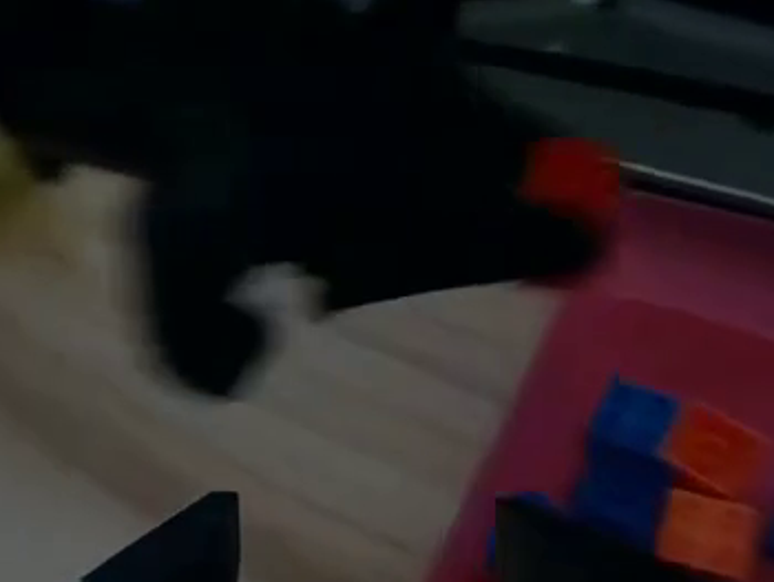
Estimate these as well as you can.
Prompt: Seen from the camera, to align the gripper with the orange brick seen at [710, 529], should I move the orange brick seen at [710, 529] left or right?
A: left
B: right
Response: A

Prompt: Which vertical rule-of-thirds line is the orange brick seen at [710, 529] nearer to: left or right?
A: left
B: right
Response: B

